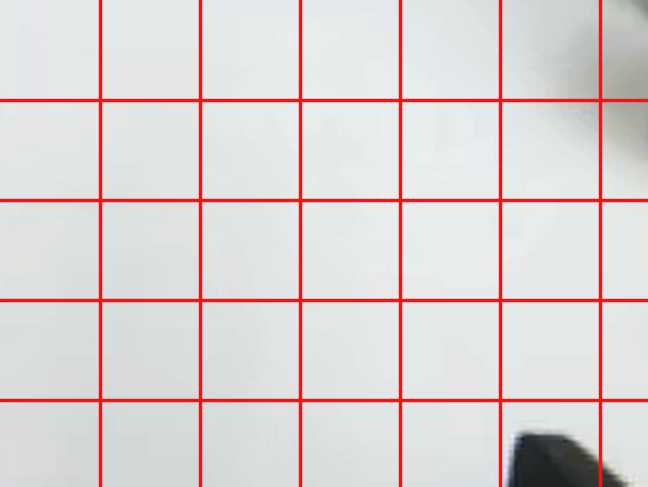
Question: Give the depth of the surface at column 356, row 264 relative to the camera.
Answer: 45.3 centimeters

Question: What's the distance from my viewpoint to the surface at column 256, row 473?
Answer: 39.2 centimeters

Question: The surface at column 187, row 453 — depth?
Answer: 39.4 centimeters

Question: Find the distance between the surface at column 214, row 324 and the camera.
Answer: 42.8 centimeters

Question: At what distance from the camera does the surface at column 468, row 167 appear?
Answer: 49.1 centimeters

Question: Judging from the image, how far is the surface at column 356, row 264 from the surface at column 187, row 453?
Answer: 10.1 centimeters

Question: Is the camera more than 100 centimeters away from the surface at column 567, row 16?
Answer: no

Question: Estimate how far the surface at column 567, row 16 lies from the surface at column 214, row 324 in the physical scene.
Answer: 23.7 centimeters

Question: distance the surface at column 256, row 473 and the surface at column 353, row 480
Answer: 3.1 centimeters

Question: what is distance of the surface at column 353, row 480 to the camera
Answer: 39.4 centimeters

